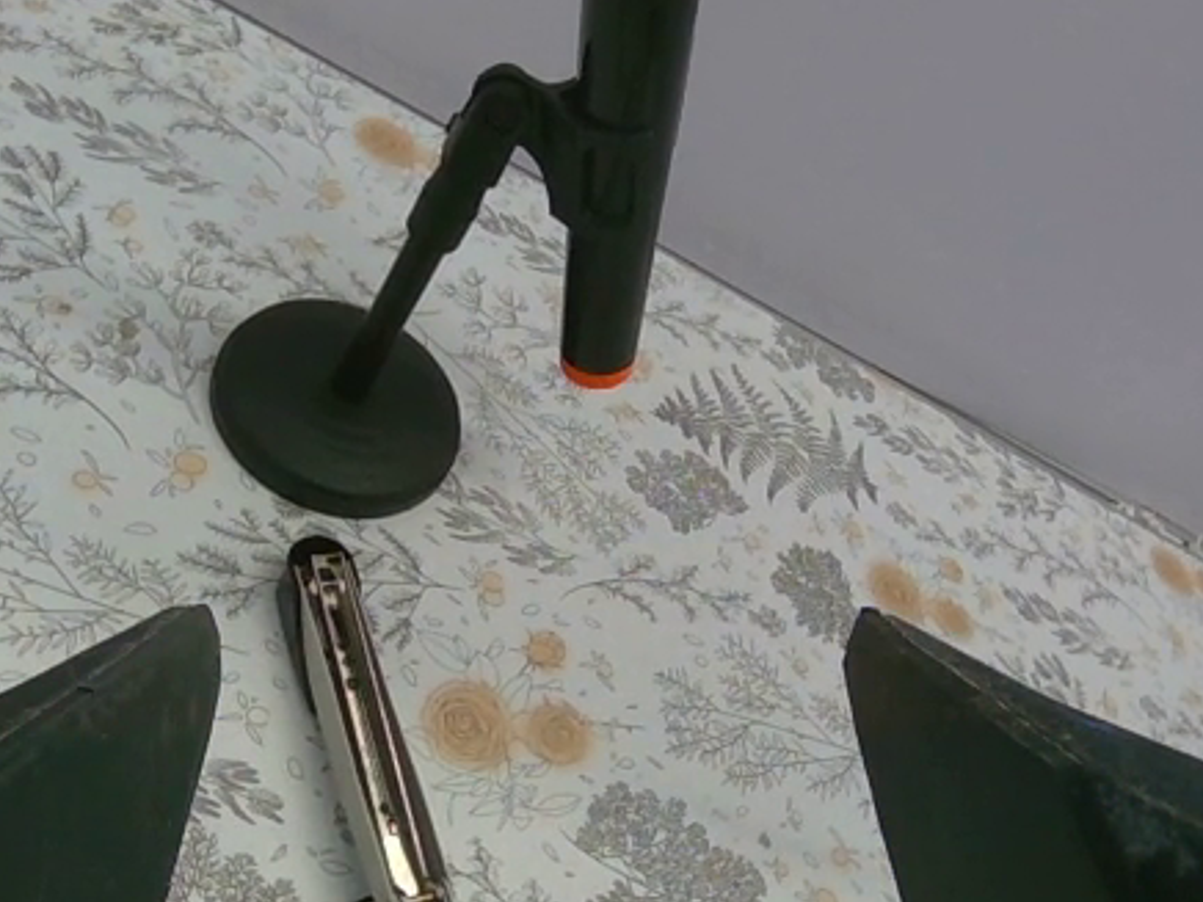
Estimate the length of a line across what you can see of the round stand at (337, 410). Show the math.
Real size ≈ 10.9 cm
Opposite edges: (222, 353), (447, 465)
Size in the image = √((447 - 222)² + (465 - 353)²) = 251 px
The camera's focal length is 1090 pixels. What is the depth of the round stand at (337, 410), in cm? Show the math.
Depth = focal length × real size / size in the image = 1090 × 10.9 / 251 = 47.3 cm
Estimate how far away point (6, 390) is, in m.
0.427
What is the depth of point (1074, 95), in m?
0.598
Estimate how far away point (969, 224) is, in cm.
66.7
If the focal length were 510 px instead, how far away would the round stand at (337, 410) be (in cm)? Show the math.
Depth = focal length × real size / size in the image = 510 × 10.9 / 251 = 22.1 cm
